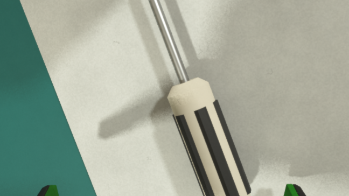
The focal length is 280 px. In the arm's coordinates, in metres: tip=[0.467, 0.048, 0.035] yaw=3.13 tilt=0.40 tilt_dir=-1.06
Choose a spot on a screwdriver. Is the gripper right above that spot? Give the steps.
Screwdriver: pixel (202, 128)
Where the gripper would land: (180, 169)
Error right in the image ~ 0.011 m
Error up in the image ~ 0.024 m
Image right, in the arm's axes = (cos(yaw), sin(yaw)) = (cos(3.13), sin(3.13)) = (-1.000, 0.012)
Image up, in the arm's axes = (-sin(yaw), cos(yaw)) = (-0.012, -1.000)
Move = error right * image right + error up * image up = 0.011 * (-1.000, 0.012) + 0.024 * (-0.012, -1.000) = (-0.011, -0.024) m
Target = tip + move = (0.467, 0.048) + (-0.011, -0.024) = (0.456, 0.024) m
Distance to move = sqrt((-0.011)**2 + (-0.024)**2) = 0.026 m
Lined up (within 0.02 m)? 0.026 >= 0.02, so no
